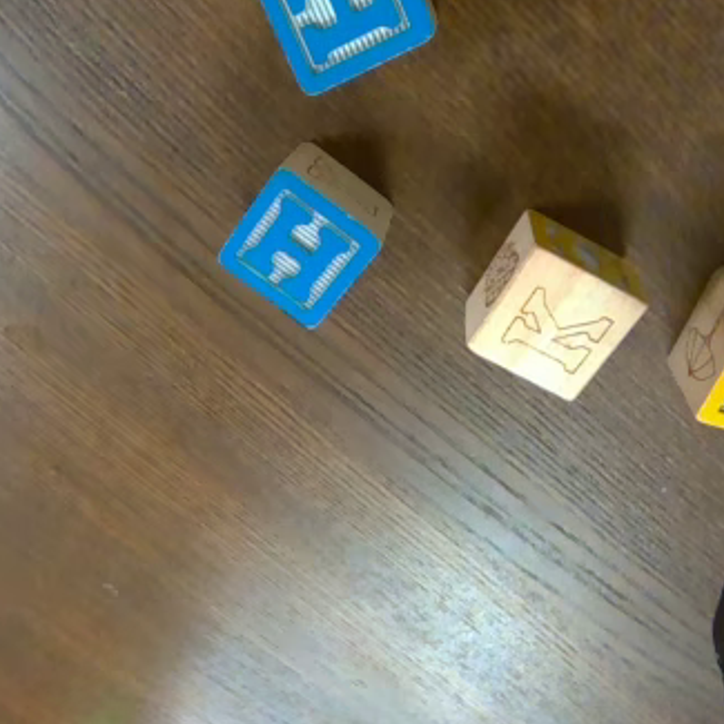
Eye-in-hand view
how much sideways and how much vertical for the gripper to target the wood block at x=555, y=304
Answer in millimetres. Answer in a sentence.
That's 56 millimeters right and 11 millimeters up.

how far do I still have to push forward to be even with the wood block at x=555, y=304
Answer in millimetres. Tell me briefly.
Looks like 84 millimeters.

